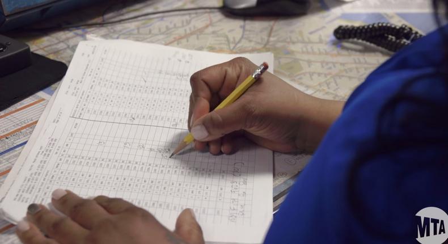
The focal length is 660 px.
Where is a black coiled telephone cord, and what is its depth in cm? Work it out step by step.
Location: (380, 35)
Endpoints: (334, 32), (422, 36)
Apparent size = √((422 - 334)² + (36 - 32)²) = 88 px
True size ≈ 12.6 cm
Distance = focal length × true size / apparent size = 660 × 12.6 / 88 = 94.5 cm
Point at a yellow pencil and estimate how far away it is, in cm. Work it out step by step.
Location: (228, 100)
Endpoints: (169, 156), (267, 64)
Apparent size = √((267 - 169)² + (156 - 64)²) = 134 px
True size ≈ 15.0 cm
Distance = focal length × true size / apparent size = 660 × 15.0 / 134 = 73.9 cm
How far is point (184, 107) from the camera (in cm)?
80.6
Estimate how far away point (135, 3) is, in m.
1.037
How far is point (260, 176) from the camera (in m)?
0.725
